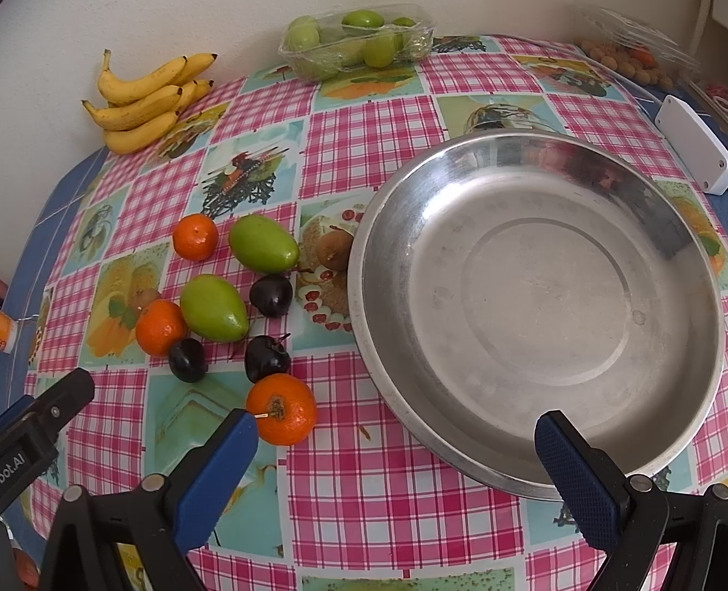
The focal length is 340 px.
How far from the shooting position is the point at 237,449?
0.288ft

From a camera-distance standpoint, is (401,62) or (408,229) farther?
(401,62)

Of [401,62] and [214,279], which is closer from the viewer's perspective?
[214,279]

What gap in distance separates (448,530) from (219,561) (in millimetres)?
140

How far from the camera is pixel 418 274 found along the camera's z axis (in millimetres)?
200

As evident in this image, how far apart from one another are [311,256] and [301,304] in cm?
3.6

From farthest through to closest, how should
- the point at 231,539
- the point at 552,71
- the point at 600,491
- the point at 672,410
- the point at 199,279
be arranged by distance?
the point at 552,71, the point at 199,279, the point at 231,539, the point at 672,410, the point at 600,491

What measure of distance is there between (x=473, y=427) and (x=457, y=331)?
0.054 meters

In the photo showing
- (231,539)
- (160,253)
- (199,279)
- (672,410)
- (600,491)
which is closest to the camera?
(600,491)

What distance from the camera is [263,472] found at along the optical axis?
16.4cm

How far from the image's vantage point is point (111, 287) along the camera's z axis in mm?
266

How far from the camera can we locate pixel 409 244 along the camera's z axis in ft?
0.671

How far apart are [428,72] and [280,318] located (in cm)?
31.4

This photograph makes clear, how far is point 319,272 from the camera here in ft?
0.718

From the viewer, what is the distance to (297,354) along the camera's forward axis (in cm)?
19.5

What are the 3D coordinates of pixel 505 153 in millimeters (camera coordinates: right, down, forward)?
(99, -103, 208)

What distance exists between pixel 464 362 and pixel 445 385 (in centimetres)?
1.6

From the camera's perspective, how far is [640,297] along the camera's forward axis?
0.531ft

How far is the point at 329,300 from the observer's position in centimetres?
20.6

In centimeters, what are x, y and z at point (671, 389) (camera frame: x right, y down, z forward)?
(17.8, 5.3, 12.6)

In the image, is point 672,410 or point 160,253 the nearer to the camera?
point 672,410

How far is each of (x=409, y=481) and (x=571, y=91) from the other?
399 millimetres

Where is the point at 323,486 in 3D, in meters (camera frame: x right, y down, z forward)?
(-0.023, 0.100, 0.156)
